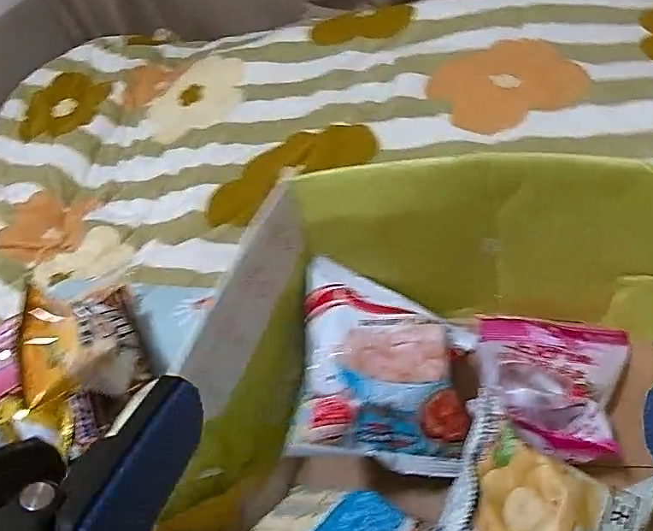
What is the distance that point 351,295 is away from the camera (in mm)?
307

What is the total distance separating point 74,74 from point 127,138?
415 mm

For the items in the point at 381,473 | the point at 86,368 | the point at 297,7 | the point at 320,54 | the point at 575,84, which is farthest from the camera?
the point at 297,7

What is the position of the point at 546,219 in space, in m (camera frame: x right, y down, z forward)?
(0.124, -0.026, 0.279)

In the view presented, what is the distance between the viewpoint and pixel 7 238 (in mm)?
941

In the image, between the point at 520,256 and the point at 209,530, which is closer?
the point at 209,530

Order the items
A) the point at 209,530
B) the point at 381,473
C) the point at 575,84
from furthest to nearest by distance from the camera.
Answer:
1. the point at 575,84
2. the point at 381,473
3. the point at 209,530

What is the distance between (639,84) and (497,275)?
24.30 inches

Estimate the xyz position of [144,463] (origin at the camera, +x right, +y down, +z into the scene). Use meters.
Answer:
(-0.036, 0.037, 0.091)

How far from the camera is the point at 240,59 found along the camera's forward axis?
117.5 cm

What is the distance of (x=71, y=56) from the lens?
1.385 m

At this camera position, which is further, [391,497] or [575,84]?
[575,84]

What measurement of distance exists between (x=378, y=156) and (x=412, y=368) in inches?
22.50

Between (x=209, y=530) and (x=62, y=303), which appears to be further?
(x=62, y=303)

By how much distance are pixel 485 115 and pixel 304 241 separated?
560 mm

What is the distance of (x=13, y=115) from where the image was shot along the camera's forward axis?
1253 mm

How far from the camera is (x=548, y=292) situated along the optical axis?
311 mm

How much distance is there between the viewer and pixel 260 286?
0.298m

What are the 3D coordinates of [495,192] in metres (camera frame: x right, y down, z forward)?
(0.095, -0.041, 0.283)

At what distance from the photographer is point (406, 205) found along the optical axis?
30.4 cm

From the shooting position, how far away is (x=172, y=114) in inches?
44.38

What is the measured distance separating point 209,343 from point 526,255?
7.47 inches

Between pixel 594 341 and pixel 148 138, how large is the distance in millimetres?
1055
